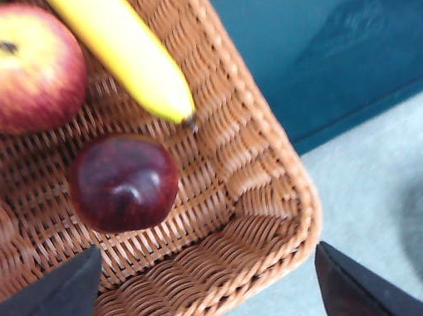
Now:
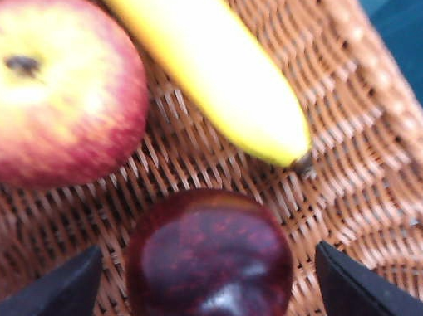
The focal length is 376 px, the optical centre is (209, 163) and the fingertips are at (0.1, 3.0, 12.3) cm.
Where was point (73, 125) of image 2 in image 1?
[37, 82]
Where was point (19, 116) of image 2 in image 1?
[5, 75]
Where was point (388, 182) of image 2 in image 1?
[241, 133]
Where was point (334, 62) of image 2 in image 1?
[208, 58]
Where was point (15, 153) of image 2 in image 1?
[1, 98]
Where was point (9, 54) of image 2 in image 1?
out of view
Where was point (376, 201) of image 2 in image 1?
[237, 147]
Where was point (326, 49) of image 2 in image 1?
[203, 50]
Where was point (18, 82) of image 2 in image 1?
[5, 56]
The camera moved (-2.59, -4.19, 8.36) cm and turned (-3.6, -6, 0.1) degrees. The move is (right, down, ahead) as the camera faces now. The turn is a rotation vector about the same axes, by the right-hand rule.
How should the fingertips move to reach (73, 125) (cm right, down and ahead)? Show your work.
Same point in image 1: (37, 82)
Lens distortion: small
Without the rotation = (37, 82) rotated by (3.6, 6, -0.1) degrees = (80, 61)
Disparity in y = 61 - 125 = -64 px
Pixels from centre = 61 - 163 = -102 px
Depth = (focal length · move down - pixels from centre · move ahead) / disparity = (376 · (-4.19) - (-102) · 8.36) / (-64) = (-1575.44 - (-852.72)) / (-64) = -722.72 / (-64) = 11.3 cm
Right of the camera = (x - centre x) · depth / focal length = (73 - 209) · 11.3 / 376 = -4.1 cm
Down from the camera = (y - centre y) · depth / focal length = (125 - 163) · 11.3 / 376 = -1.1 cm
From the fingertips = (right, down, depth) - fingertips = (-4.1, -1.1, 11.3) - (0.1, 3.0, 12.3) = (-4.2, -4.1, -1.0) cm
If I closed now, would that point be between the fingertips? no
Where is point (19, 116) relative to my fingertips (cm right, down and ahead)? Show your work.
Same point in image 1: (5, 75)
Lens distortion: small
Without the rotation = (5, 75) rotated by (3.6, 6, -0.1) degrees = (50, 55)
Disparity in y = 55 - 116 = -61 px
Pixels from centre = 55 - 163 = -108 px
Depth = (focal length · move down - pixels from centre · move ahead) / disparity = (376 · (-4.19) - (-108) · 8.36) / (-61) = (-1575.44 - (-902.88)) / (-61) = -672.56 / (-61) = 11.0 cm
Right of the camera = (x - centre x) · depth / focal length = (19 - 209) · 11.0 / 376 = -5.6 cm
Down from the camera = (y - centre y) · depth / focal length = (116 - 163) · 11.0 / 376 = -1.4 cm
From the fingertips = (right, down, depth) - fingertips = (-5.6, -1.4, 11.0) - (0.1, 3.0, 12.3) = (-5.7, -4.4, -1.3) cm
If I closed now, would that point be between the fingertips? no
